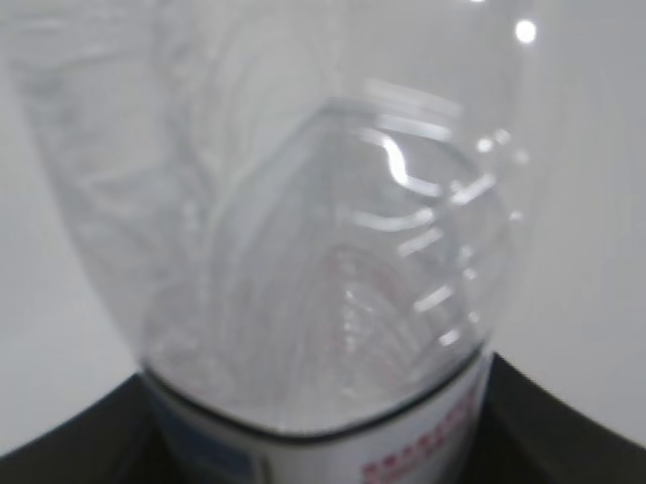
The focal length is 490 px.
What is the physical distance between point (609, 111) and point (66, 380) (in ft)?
1.32

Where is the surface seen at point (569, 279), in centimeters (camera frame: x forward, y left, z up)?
(29.5, -14.4, -3.3)

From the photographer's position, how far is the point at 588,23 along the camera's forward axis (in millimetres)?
328

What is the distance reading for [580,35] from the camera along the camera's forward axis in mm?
329

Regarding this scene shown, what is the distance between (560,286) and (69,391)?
330 mm

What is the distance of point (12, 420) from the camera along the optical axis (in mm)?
336

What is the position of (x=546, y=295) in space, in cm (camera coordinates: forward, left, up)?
(29.5, -13.1, -4.3)

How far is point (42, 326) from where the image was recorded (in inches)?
13.54

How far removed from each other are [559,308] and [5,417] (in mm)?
364

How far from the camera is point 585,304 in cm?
28.8

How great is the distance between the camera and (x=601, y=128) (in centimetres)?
31.4

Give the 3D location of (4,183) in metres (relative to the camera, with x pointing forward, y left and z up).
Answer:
(0.326, 0.209, 0.027)

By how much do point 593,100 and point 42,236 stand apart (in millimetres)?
383

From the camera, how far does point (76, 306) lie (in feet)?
1.15

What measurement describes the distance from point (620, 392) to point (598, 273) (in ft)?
0.22

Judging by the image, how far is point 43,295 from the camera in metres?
0.35

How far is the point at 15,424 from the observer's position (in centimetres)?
33.8

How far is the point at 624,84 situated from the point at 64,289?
39.8cm
